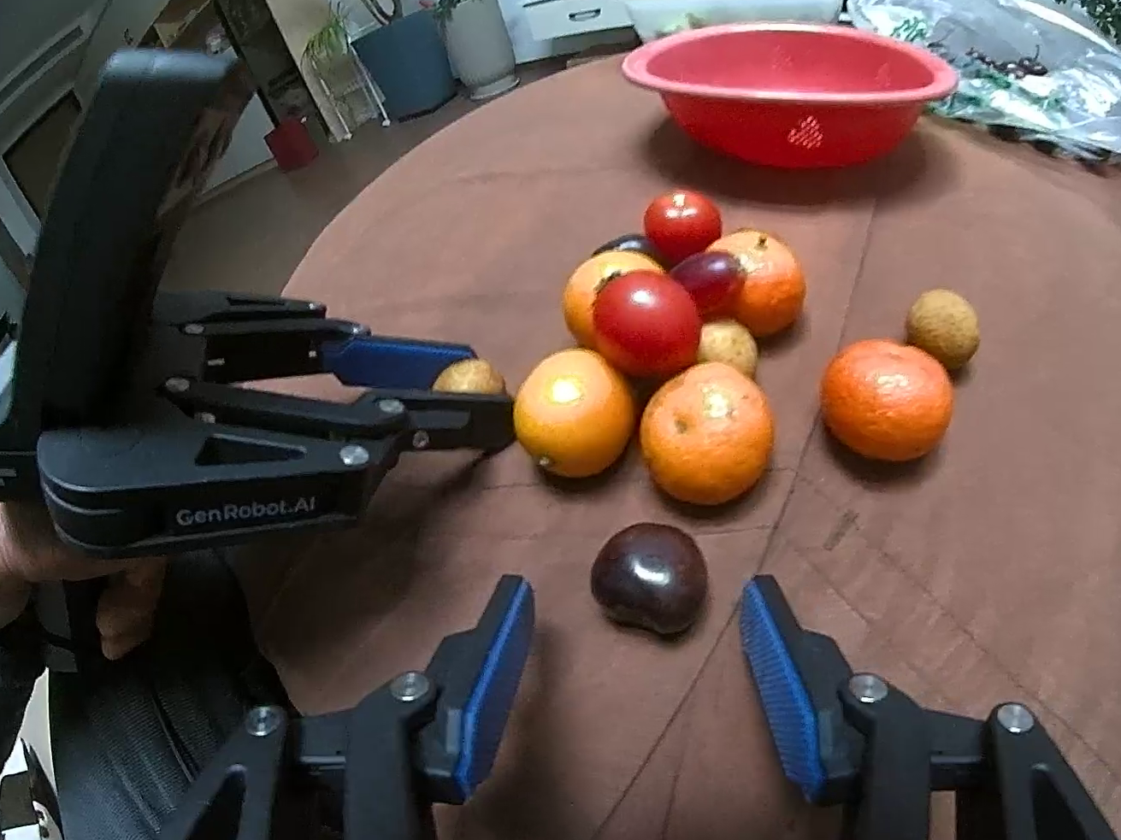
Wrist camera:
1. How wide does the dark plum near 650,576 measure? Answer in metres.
0.030 m.
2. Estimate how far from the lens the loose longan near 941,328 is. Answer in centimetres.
14.4 cm.
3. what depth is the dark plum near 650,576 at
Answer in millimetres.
125 mm.
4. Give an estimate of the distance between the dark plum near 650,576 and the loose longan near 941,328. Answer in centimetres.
11.9 cm.
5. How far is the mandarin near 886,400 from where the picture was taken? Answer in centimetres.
13.1 cm.
